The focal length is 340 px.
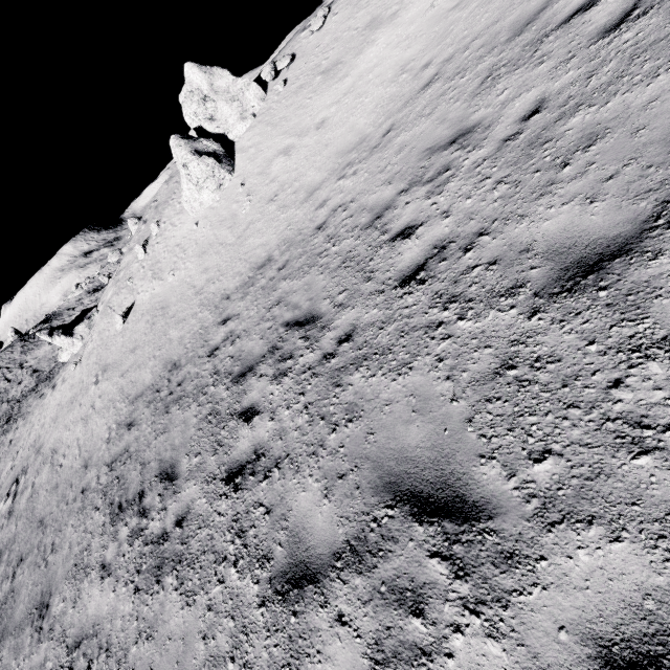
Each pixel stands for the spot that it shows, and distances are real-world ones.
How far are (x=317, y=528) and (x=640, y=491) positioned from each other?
9.32 ft

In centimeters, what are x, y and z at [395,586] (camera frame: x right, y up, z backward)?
(50, -209, -278)

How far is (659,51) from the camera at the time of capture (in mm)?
3678

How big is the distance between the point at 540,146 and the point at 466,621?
515cm

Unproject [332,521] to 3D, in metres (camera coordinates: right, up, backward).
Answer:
(-0.03, -1.98, -3.55)

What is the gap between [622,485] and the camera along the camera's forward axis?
7.04ft

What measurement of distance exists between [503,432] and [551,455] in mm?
393

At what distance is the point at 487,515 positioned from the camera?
258cm

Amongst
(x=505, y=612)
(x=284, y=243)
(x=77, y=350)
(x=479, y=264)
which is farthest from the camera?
(x=77, y=350)

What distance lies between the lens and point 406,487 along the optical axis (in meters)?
3.17

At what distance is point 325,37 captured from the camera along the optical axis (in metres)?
13.6

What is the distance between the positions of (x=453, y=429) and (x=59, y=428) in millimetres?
16398

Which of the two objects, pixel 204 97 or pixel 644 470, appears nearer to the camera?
pixel 644 470

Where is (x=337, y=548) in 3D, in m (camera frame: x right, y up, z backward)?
(0.03, -2.13, -3.35)

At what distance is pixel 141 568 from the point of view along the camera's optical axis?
5.59m

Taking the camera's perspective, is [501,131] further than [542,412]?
Yes

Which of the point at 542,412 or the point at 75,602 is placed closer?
the point at 542,412

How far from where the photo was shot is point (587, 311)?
286 centimetres

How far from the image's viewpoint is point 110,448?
9703 mm

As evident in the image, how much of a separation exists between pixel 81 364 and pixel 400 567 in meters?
19.9

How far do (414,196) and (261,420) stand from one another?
4.70m

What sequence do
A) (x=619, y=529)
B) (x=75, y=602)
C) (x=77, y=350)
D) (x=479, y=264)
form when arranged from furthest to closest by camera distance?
(x=77, y=350), (x=75, y=602), (x=479, y=264), (x=619, y=529)

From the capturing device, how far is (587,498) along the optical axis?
7.30 ft
